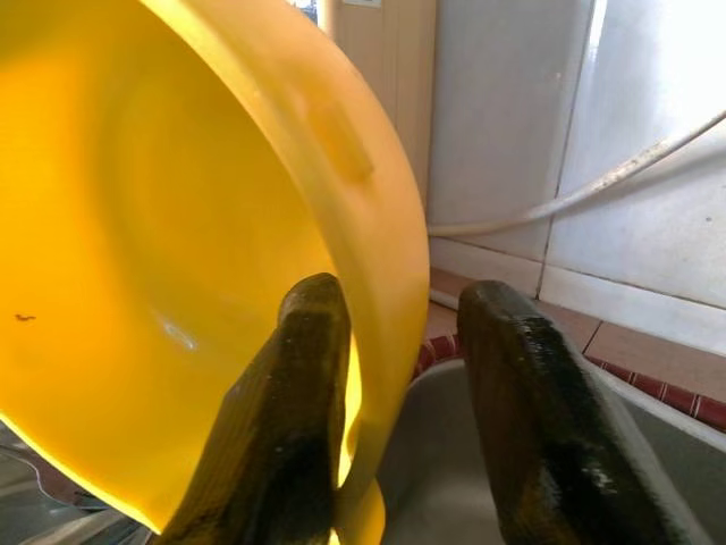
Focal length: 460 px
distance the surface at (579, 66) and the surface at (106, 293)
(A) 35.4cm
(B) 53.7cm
A
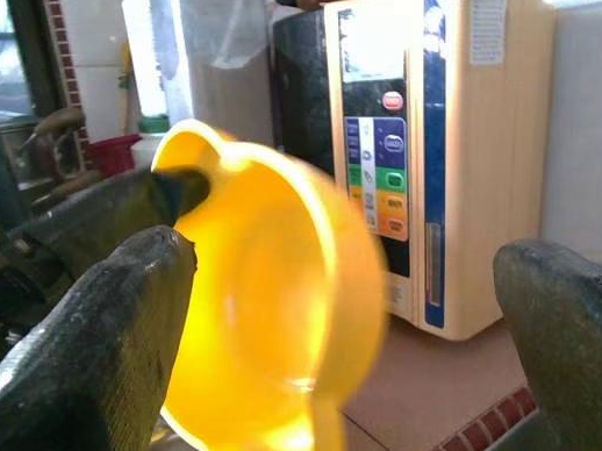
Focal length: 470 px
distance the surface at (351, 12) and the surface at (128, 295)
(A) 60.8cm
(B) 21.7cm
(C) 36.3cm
C
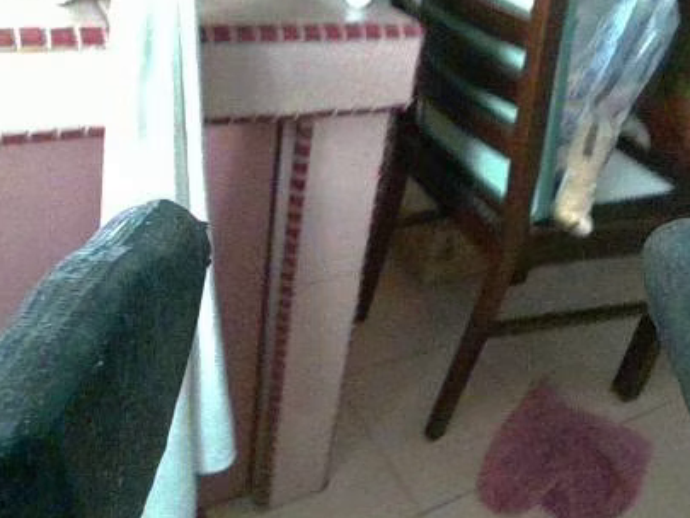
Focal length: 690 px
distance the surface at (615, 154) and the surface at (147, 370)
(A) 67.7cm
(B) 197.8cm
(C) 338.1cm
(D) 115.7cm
D
